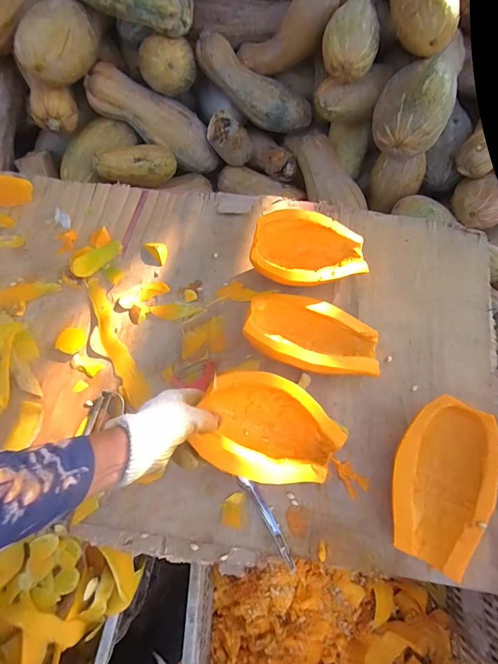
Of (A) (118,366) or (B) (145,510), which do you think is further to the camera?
(A) (118,366)

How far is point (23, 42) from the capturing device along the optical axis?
0.653m

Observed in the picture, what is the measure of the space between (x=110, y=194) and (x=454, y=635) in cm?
110.5

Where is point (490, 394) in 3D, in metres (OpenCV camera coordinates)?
(0.373, 0.093, 0.531)

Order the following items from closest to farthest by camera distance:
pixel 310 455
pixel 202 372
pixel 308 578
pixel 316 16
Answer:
pixel 310 455 < pixel 202 372 < pixel 308 578 < pixel 316 16

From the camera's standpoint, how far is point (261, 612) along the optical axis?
2.136ft

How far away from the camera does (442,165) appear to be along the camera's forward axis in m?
0.828

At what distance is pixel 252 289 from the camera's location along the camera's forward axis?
0.605 m

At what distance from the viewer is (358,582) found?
2.334ft

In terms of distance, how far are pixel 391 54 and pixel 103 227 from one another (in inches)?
35.35

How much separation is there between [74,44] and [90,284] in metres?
0.521

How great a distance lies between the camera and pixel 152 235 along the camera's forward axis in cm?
64.1

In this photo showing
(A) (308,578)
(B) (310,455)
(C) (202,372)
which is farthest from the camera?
(A) (308,578)

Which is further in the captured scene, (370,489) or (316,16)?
(316,16)

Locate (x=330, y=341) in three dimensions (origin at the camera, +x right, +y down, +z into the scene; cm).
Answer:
(13.1, 1.2, 54.9)

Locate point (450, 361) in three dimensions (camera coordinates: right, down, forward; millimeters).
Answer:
(321, 44, 546)

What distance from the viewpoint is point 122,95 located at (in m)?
0.780

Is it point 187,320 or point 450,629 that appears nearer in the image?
point 187,320

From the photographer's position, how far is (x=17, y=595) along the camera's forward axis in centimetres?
52.8

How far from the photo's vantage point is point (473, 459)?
1.542ft

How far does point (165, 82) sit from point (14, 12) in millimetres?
305

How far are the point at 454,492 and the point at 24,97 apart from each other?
4.087 ft

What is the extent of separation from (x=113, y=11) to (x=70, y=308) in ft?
2.150
